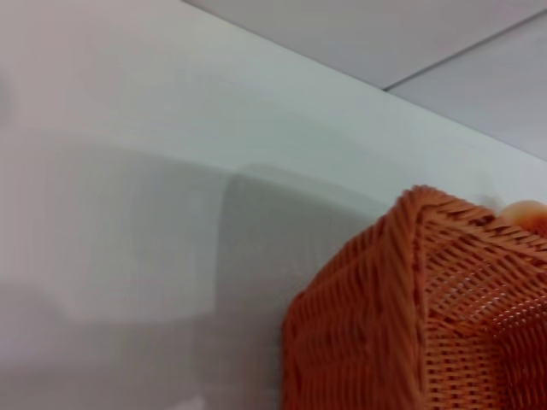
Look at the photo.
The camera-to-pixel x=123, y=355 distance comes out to 8.5 inches.
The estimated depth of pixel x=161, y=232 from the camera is 9.6 inches.
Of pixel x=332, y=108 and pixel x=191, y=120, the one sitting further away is pixel x=332, y=108.
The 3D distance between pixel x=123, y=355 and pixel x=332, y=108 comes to 8.4 inches.
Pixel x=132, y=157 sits 9.6 inches from the camera.
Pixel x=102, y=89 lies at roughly 9.6 inches from the camera.
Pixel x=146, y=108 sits 10.1 inches from the camera.
